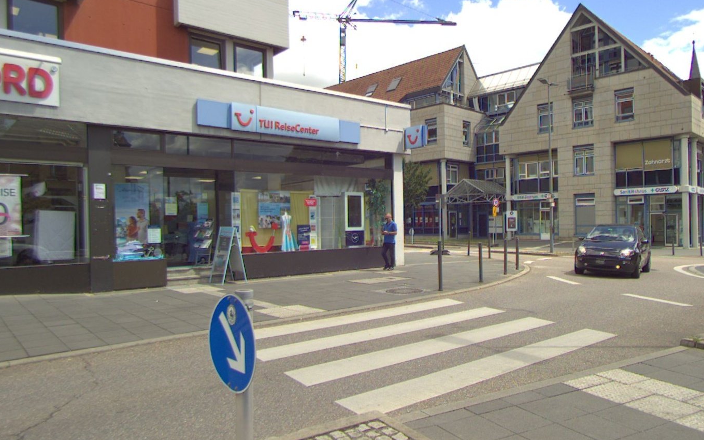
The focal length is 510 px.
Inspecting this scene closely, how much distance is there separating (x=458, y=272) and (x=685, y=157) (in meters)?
28.3

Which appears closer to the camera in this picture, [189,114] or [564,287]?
[564,287]

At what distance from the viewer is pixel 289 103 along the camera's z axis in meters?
13.9

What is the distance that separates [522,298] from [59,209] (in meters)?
10.9

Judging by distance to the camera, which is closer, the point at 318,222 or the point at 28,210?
the point at 28,210

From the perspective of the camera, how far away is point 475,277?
492 inches

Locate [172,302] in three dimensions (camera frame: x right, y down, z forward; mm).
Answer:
(-3230, 1435, 9358)

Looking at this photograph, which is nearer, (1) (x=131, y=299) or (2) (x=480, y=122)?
(1) (x=131, y=299)

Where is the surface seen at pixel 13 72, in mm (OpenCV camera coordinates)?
(-6472, -2701, 10047)

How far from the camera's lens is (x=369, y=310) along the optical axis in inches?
329

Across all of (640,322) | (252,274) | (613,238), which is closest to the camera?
(640,322)

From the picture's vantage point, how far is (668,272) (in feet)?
48.5

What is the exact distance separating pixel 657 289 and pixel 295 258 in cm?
886

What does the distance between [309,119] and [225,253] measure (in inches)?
169

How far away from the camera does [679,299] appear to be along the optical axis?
9454 millimetres

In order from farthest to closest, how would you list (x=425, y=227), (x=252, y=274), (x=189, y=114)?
(x=425, y=227)
(x=252, y=274)
(x=189, y=114)

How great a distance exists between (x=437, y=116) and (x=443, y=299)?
3465 cm

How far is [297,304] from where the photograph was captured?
881 cm

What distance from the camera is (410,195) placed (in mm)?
39588

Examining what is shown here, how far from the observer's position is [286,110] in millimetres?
13675

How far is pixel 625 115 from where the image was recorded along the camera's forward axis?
33.8 metres

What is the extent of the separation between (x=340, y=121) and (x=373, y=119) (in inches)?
52.8

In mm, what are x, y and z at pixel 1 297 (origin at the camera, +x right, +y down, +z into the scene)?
(-6394, 1368, 9601)
